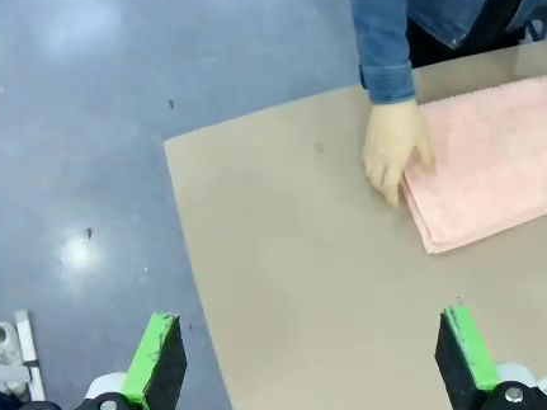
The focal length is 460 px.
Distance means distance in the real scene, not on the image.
Can you estimate how far the point at <383, 191> is from the point at <510, 175>? -> Approx. 23.6 cm.
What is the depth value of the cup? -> No cup in view, so I can't say.
Where in the image do you see the towel, and how far from the camera (in centimeters)? -> <518, 155>, 71.8 cm
